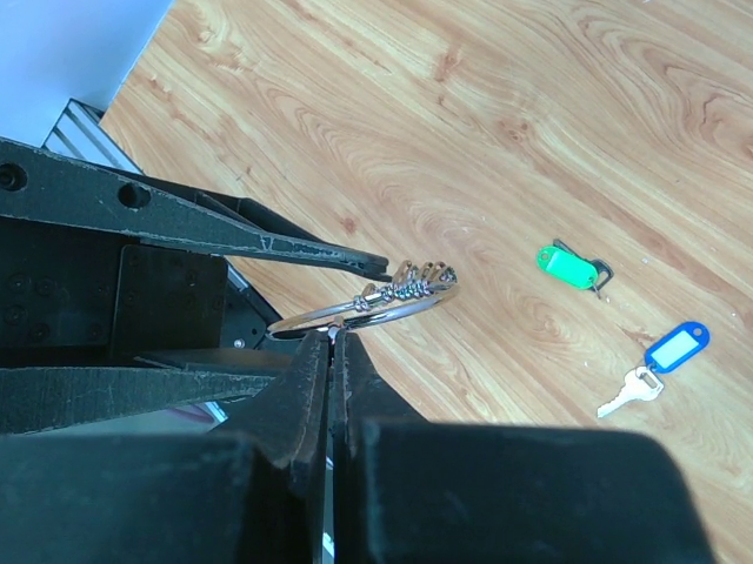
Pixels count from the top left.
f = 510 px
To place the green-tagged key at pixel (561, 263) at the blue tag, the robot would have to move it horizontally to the right in the image.
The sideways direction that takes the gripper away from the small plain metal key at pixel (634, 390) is left.
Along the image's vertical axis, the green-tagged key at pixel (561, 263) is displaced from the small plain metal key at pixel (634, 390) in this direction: up.
